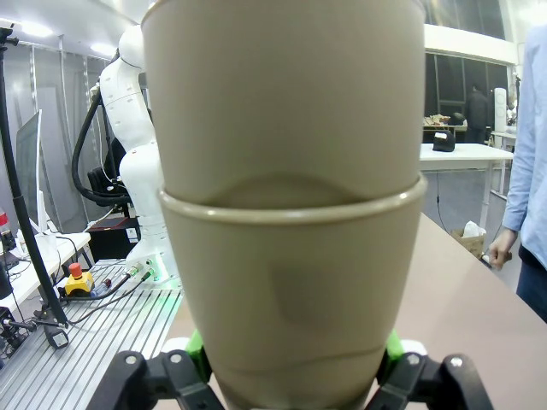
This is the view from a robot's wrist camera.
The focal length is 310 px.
is point (501, 14) behind point (23, 332) depth-wise

Yes

Point (57, 154) closer than 90in to the lens?

No

At what distance from the camera does point (220, 315) appear? Answer in a sentence.

Relative to the camera, point (220, 315) sits at a depth of 3.0in.

